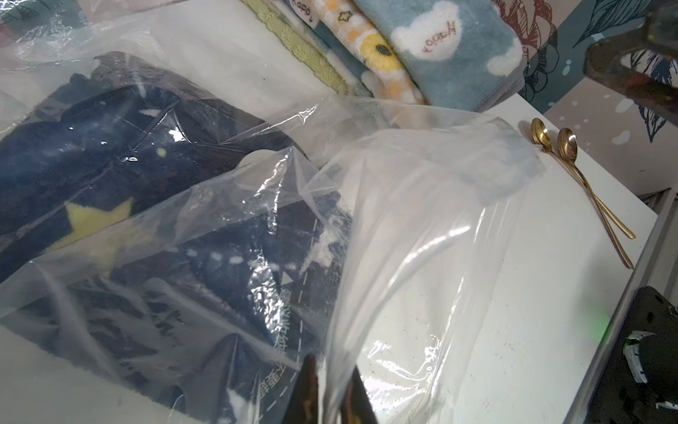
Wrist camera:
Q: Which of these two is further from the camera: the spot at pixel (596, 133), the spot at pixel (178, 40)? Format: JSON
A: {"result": "spot at pixel (596, 133)"}
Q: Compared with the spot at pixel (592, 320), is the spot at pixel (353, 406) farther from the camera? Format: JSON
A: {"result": false}
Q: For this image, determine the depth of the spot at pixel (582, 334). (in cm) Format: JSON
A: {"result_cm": 35.2}
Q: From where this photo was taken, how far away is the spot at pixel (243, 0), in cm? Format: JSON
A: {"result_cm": 43.3}
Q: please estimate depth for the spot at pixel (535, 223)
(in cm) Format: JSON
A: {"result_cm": 40.4}
